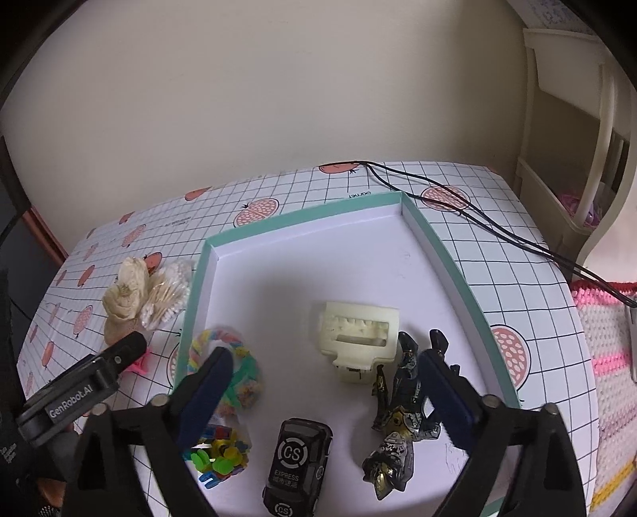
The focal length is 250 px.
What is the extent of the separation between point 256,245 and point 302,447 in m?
0.21

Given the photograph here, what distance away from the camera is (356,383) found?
0.519 feet

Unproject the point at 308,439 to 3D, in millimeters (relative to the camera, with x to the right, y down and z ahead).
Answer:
(-8, 88, 115)

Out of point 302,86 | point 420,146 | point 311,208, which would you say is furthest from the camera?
point 420,146

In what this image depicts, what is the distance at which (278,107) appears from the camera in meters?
0.35

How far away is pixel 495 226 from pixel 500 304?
11.0 centimetres

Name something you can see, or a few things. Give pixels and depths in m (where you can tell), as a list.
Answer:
- black toy car (299, 465): 0.105 m
- black cable (477, 223)
- colourful braided ring (203, 342)
- teal-rimmed white box (303, 217): 0.256 m

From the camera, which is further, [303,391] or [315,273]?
[315,273]

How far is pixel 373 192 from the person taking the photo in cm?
30.4

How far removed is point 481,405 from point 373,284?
153 millimetres

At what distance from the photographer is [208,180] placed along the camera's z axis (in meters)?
0.46

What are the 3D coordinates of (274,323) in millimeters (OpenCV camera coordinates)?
(-41, 37, 203)

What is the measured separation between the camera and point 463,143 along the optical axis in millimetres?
335

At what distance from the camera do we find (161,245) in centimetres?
33.9

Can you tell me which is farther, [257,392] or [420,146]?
[420,146]

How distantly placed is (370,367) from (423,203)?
0.720ft

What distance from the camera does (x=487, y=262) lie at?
7.90 inches

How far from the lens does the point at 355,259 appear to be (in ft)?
0.75
